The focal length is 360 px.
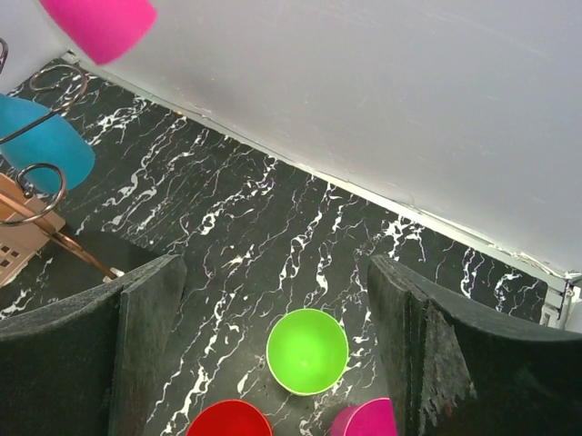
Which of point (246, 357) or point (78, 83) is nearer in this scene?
point (246, 357)

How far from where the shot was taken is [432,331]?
88 millimetres

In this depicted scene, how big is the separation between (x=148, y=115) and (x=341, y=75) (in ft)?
1.409

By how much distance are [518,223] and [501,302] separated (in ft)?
0.418

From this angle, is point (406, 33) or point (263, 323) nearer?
point (406, 33)

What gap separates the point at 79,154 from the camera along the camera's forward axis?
43.3cm

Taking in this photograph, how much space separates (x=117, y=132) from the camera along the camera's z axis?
28.09 inches

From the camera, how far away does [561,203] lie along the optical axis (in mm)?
491

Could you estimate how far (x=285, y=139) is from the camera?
67.8 cm

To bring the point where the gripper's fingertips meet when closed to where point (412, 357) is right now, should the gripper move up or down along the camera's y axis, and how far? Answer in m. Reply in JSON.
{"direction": "down", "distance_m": 0.022}

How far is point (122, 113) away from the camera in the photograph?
0.737 meters

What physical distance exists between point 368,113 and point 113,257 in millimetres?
458

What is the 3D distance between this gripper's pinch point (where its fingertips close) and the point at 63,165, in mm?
380

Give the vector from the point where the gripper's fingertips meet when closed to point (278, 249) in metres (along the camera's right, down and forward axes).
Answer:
(-0.013, 0.029, 0.443)

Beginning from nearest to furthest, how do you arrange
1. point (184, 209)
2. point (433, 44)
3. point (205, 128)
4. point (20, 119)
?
point (20, 119) → point (433, 44) → point (184, 209) → point (205, 128)

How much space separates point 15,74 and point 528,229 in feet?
3.505

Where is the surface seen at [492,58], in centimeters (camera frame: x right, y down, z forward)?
(22.4, -18.2, 39.5)

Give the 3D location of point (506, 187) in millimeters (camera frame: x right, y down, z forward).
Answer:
(314, -49, 517)

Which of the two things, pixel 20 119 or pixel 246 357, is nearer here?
pixel 20 119

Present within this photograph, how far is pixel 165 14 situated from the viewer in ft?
1.933

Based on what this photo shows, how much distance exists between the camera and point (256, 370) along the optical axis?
504mm

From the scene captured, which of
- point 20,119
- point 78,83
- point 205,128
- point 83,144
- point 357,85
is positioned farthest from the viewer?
point 78,83

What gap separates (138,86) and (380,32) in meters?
0.561

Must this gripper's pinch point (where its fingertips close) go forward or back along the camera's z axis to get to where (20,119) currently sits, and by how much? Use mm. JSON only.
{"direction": "forward", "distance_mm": 216}

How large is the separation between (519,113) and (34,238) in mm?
720

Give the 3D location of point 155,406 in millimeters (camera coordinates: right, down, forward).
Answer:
(-186, 252, 482)

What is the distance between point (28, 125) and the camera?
11.34 inches
